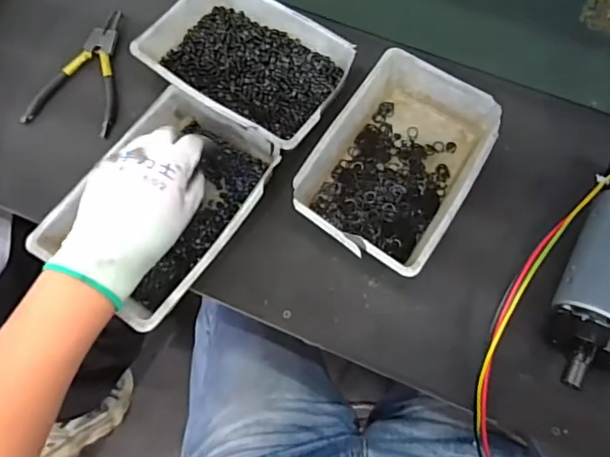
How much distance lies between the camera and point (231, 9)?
59.5 cm

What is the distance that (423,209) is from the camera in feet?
1.671

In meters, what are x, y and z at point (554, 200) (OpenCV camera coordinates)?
(0.265, -0.031, 0.523)

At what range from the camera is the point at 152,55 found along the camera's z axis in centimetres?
55.6

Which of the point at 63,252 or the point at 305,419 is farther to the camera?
the point at 305,419

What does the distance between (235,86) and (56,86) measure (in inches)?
7.89

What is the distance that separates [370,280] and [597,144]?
0.984ft

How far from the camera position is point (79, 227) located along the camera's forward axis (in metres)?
0.427

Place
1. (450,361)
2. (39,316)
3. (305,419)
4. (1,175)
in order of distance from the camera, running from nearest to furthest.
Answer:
(39,316) < (450,361) < (1,175) < (305,419)

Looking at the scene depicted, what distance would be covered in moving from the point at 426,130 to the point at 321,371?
355 millimetres

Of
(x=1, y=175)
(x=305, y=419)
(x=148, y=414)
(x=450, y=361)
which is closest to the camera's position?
(x=450, y=361)

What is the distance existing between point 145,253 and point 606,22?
2.026 ft

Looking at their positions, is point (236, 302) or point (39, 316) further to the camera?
point (236, 302)

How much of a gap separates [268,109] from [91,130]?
0.195m

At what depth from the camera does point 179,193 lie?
438 millimetres

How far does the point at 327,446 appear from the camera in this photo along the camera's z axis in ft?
1.991

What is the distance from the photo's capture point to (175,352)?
1.233 metres

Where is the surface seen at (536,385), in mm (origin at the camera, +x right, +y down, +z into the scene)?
(207, 138, 457)

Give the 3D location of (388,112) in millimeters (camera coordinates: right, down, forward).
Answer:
(94, -131, 557)

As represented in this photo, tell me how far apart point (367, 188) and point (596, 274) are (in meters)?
0.226

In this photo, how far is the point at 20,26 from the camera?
62.7 centimetres

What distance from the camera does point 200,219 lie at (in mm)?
527

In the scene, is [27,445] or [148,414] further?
[148,414]
